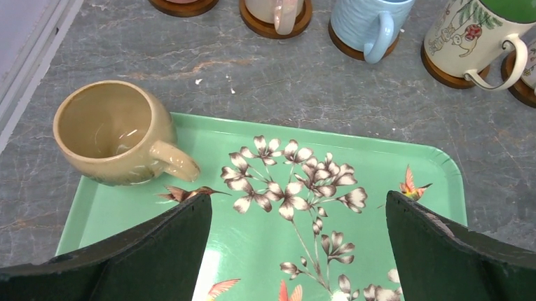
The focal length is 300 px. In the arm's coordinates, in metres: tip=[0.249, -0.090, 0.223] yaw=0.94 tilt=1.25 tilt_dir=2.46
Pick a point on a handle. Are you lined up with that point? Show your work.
Handle: pixel (181, 168)
Going straight down, the gripper lands at: (272, 244)
Gap right in the image ≈ -0.092 m
Gap up in the image ≈ 0.064 m
Image right, in the arm's axes = (cos(yaw), sin(yaw)) = (cos(0.94), sin(0.94)) = (0.590, 0.808)
Image up, in the arm's axes = (-sin(yaw), cos(yaw)) = (-0.808, 0.590)
Move = gap right * image right + gap up * image up = -0.092 * (0.590, 0.808) + 0.064 * (-0.808, 0.590) = (-0.106, -0.037) m
Goal = tip + move = (0.249, -0.090) + (-0.106, -0.037) = (0.143, -0.127) m
Length of the move = sqrt((-0.106)^2 + (-0.037)^2) = 0.112 m
Lined up (within 0.02 m)? 0.112 >= 0.02, so no
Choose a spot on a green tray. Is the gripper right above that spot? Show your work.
Green tray: pixel (256, 253)
Going straight down, the gripper lands at: (272, 244)
Gap right in the image ≈ -0.017 m
Gap up in the image ≈ -0.010 m
Image right, in the arm's axes = (cos(yaw), sin(yaw)) = (cos(0.94), sin(0.94)) = (0.590, 0.808)
Image up, in the arm's axes = (-sin(yaw), cos(yaw)) = (-0.808, 0.590)
Move = gap right * image right + gap up * image up = -0.017 * (0.590, 0.808) + (-0.010) * (-0.808, 0.590) = (-0.002, -0.020) m
Goal = tip + move = (0.249, -0.090) + (-0.002, -0.020) = (0.247, -0.110) m
Length of the move = sqrt((-0.002)^2 + (-0.020)^2) = 0.02010 m
Lined up (within 0.02 m)? 0.02010 >= 0.02, so no
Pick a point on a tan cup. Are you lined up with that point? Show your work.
Tan cup: pixel (113, 127)
Going straight down, the gripper lands at: (272, 244)
Gap right in the image ≈ -0.180 m
Gap up in the image ≈ 0.119 m
Image right, in the arm's axes = (cos(yaw), sin(yaw)) = (cos(0.94), sin(0.94)) = (0.590, 0.808)
Image up, in the arm's axes = (-sin(yaw), cos(yaw)) = (-0.808, 0.590)
Move = gap right * image right + gap up * image up = -0.180 * (0.590, 0.808) + 0.119 * (-0.808, 0.590) = (-0.202, -0.075) m
Goal = tip + move = (0.249, -0.090) + (-0.202, -0.075) = (0.047, -0.165) m
Length of the move = sqrt((-0.202)^2 + (-0.075)^2) = 0.215 m
Lined up (within 0.02 m)? 0.215 >= 0.02, so no
